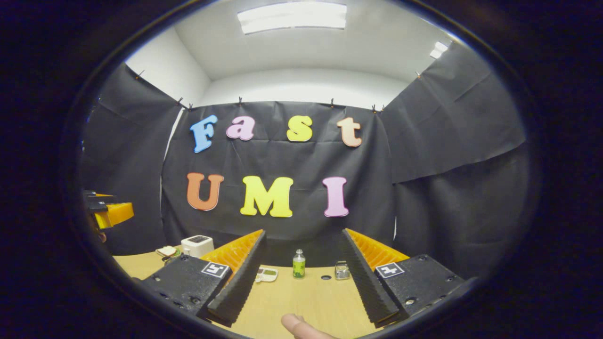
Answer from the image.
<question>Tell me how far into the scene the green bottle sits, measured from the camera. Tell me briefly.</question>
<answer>Seen from the camera, the green bottle lies at a depth of 0.58 m.</answer>
